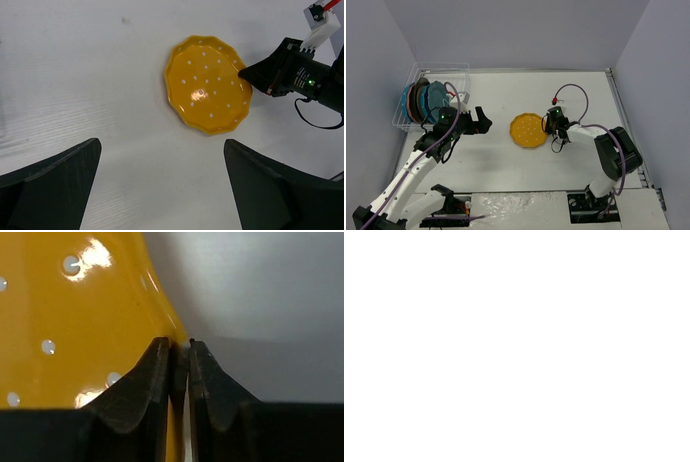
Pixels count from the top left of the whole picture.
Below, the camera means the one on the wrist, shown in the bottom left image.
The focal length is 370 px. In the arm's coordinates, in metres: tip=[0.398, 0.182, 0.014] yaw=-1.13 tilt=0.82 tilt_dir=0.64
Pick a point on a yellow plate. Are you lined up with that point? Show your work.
Yellow plate: pixel (4, 308)
Where the gripper would land if it went straight down: (179, 347)
Gap right in the image ≈ -0.082 m
Gap up in the image ≈ 0.016 m
Image right, in the arm's axes = (cos(yaw), sin(yaw)) = (cos(-1.13), sin(-1.13)) = (0.427, -0.904)
Image up, in the arm's axes = (-sin(yaw), cos(yaw)) = (0.904, 0.427)
Move = gap right * image right + gap up * image up = -0.082 * (0.427, -0.904) + 0.016 * (0.904, 0.427) = (-0.021, 0.081) m
Target = tip + move = (0.398, 0.182) + (-0.021, 0.081) = (0.377, 0.263) m
Length of the move = sqrt((-0.021)^2 + 0.081^2) = 0.084 m
Lined up (within 0.02 m)? 0.084 >= 0.02, so no
